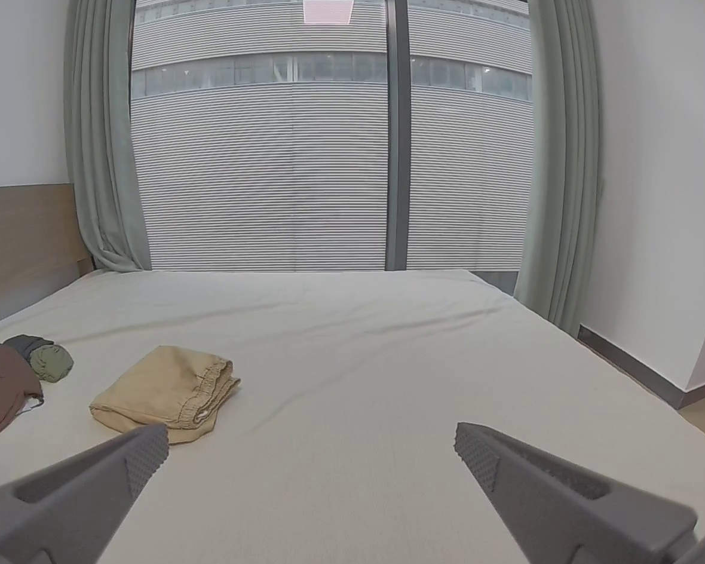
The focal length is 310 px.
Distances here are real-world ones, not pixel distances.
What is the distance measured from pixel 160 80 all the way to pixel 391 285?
154.1 centimetres

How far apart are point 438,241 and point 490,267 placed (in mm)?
333

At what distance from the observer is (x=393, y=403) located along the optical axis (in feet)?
1.88

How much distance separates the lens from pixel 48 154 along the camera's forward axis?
3.144 ft

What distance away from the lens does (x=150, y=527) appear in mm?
276

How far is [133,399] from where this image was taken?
0.45 m

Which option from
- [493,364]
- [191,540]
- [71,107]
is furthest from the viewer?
[71,107]

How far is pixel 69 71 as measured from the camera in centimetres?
94.4

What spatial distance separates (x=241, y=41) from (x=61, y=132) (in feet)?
3.39

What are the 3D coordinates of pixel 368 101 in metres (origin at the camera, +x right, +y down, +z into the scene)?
(0.099, -0.902, 1.430)

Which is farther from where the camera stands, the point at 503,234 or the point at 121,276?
the point at 503,234

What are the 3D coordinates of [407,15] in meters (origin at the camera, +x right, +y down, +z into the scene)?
(0.309, -1.279, 1.210)

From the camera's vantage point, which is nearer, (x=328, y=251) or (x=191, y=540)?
(x=191, y=540)

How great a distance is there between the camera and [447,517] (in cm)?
34.3

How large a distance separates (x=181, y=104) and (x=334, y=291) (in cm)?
122.0

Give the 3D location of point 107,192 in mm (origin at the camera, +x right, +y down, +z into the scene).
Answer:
(-1158, -428, 1167)

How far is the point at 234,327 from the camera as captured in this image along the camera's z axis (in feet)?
2.77

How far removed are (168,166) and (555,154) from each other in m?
1.95

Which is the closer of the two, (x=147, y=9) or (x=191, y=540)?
(x=191, y=540)

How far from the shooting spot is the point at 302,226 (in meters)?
1.55

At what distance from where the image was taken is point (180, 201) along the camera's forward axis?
4.577 ft

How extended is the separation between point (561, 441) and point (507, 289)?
1.29 m

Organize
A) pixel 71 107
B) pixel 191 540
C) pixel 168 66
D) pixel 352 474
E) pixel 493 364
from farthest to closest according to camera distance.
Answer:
1. pixel 168 66
2. pixel 71 107
3. pixel 493 364
4. pixel 352 474
5. pixel 191 540
